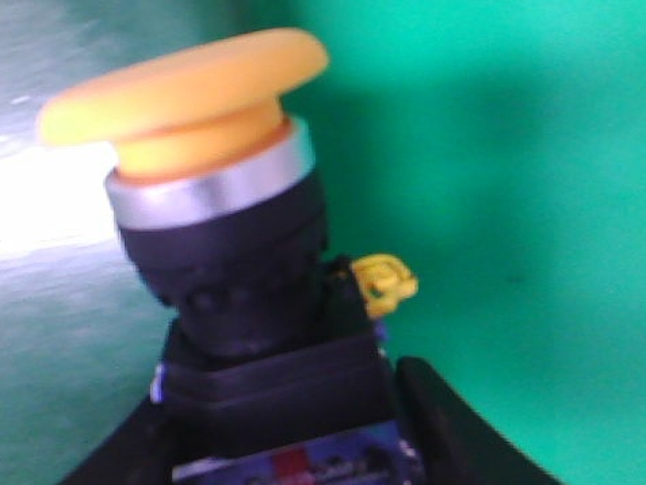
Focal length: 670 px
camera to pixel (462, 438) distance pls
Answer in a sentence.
It's 8.4 cm away.
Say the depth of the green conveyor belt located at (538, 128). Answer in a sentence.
It's 19.3 cm away.
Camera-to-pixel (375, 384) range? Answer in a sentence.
It's about 9.0 cm away.
